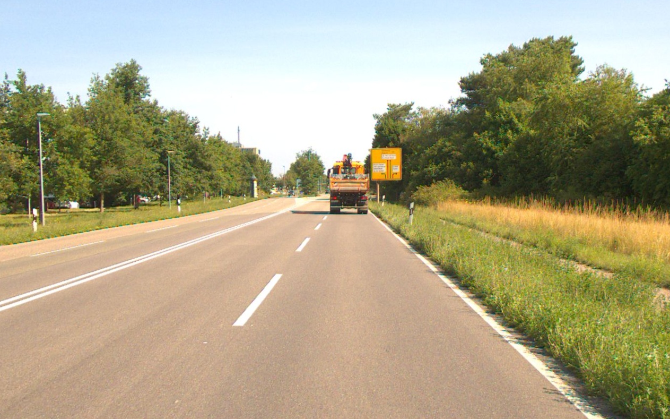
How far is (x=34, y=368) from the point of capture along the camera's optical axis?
24.4 ft

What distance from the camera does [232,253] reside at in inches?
804

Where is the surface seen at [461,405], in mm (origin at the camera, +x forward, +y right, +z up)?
(6139, 908, -1338)

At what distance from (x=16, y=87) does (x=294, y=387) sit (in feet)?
176

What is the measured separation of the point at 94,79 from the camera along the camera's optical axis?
7307 centimetres

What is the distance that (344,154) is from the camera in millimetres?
58448

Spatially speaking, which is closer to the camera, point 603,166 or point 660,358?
point 660,358

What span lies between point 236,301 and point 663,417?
23.4 feet

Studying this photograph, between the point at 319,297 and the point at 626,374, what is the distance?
21.2ft

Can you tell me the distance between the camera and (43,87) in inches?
2239

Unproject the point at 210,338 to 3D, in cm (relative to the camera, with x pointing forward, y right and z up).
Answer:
(897, -128, -127)

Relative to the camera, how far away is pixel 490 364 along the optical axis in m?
7.63

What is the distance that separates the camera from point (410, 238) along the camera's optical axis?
25934 millimetres

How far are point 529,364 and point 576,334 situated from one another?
697 millimetres

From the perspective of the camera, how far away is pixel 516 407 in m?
6.10

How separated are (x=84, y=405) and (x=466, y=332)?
15.1 ft

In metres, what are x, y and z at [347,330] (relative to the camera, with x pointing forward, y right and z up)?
(9.45, 0.14, -1.27)

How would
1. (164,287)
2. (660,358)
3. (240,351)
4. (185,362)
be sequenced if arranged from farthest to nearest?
(164,287)
(240,351)
(185,362)
(660,358)

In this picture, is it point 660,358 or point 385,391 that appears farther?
point 385,391

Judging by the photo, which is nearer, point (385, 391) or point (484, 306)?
point (385, 391)

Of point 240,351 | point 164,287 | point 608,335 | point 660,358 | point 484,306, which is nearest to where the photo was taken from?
point 660,358

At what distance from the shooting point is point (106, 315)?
10264 millimetres

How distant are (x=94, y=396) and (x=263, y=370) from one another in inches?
58.3
